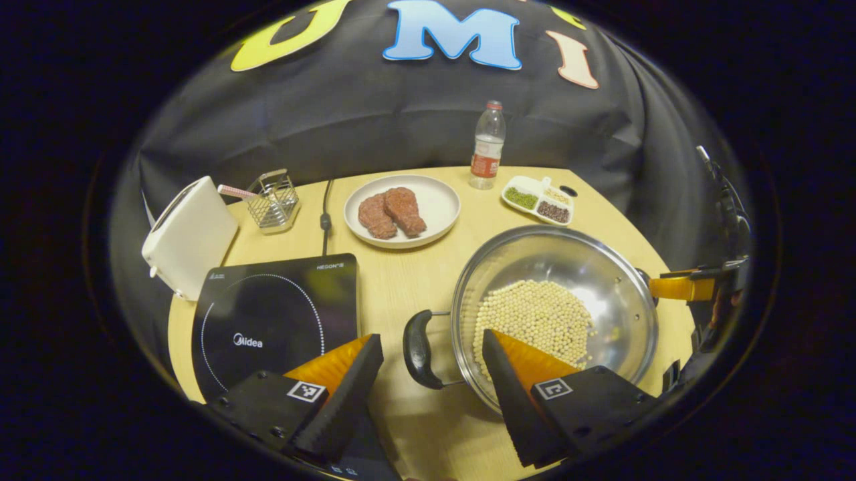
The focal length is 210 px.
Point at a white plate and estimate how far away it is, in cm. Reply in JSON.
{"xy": [438, 199], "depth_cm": 43.2}
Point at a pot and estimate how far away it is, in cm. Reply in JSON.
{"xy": [539, 252], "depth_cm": 27.6}
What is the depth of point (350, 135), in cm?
42.3
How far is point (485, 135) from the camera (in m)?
0.385
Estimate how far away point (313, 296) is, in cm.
21.3
